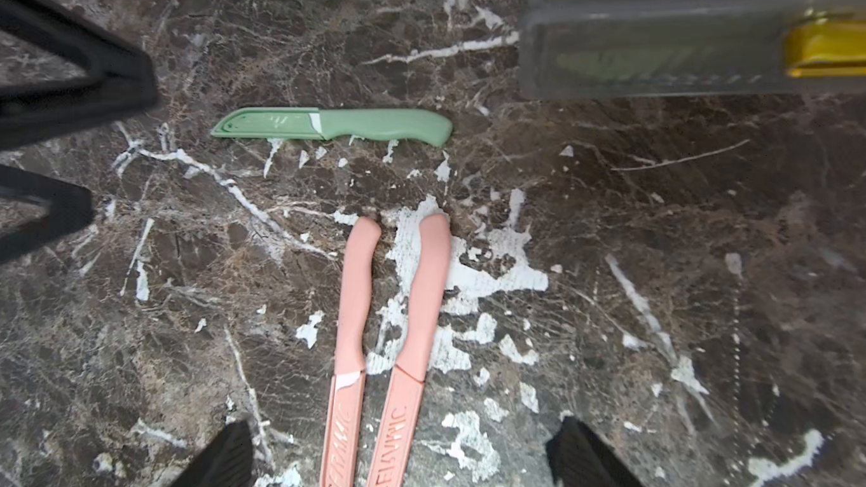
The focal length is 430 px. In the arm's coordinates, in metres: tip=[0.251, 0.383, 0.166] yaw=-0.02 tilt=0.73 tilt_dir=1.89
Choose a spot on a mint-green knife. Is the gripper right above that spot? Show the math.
Mint-green knife: pixel (250, 122)
Going straight down, the gripper lands at: (481, 364)
Error right in the image: about -0.153 m
Error up in the image: about 0.146 m
Image right, in the arm's axes = (cos(yaw), sin(yaw)) = (cos(-0.02), sin(-0.02)) = (1.000, -0.020)
Image up, in the arm's axes = (-sin(yaw), cos(yaw)) = (0.020, 1.000)
Move = error right * image right + error up * image up = -0.153 * (1.000, -0.020) + 0.146 * (0.020, 1.000) = (-0.150, 0.149) m
New position = tip + move = (0.251, 0.383) + (-0.150, 0.149) = (0.101, 0.532) m
Length of the move = sqrt((-0.150)^2 + 0.149^2) = 0.211 m
Lined up (within 0.02 m)? 0.211 >= 0.02, so no
